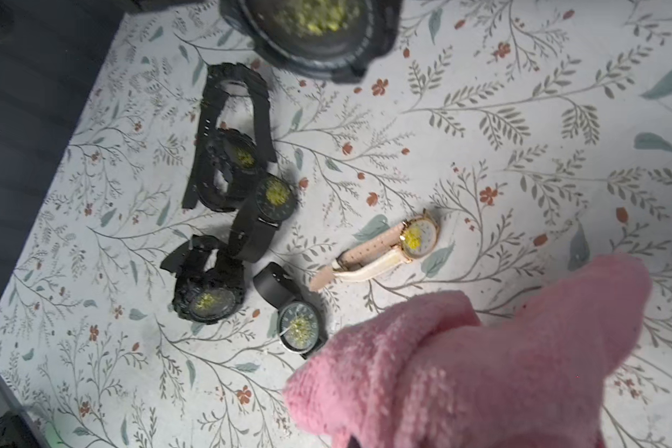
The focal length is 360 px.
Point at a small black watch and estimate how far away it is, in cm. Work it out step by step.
Location: (271, 204)
Edge pixels: (234, 256), (286, 182)
Apparent span = sqrt((286 - 234)**2 + (256 - 182)**2) = 90 px
Physical span ~ 7.7 cm
Depth = focal length * physical span / apparent span = 360 * 7.7 / 90 = 30.8 cm
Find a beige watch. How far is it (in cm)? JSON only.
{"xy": [408, 241], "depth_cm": 26.8}
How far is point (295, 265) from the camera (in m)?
0.33
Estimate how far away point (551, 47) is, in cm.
27.8
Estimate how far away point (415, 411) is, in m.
0.08
